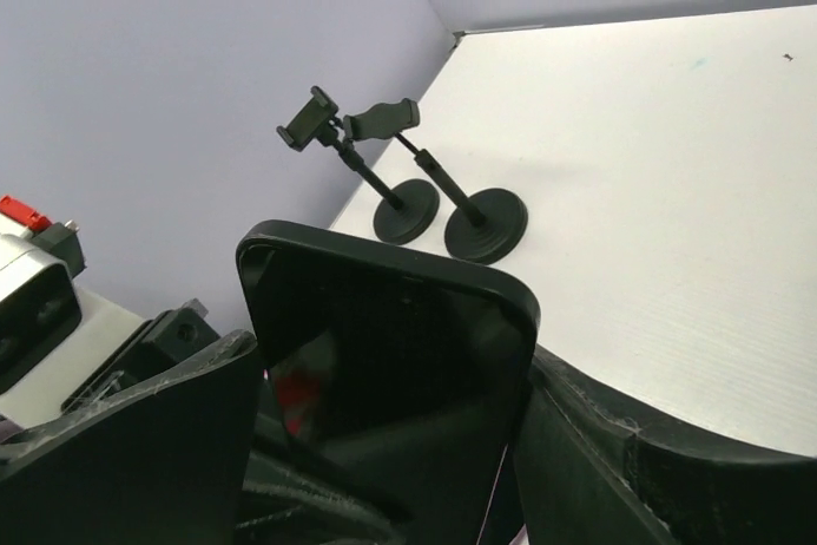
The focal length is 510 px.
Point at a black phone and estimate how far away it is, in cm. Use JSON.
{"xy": [390, 319], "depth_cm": 11.6}
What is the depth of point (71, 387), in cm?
18.7
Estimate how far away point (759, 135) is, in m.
0.495
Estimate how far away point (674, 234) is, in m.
0.498
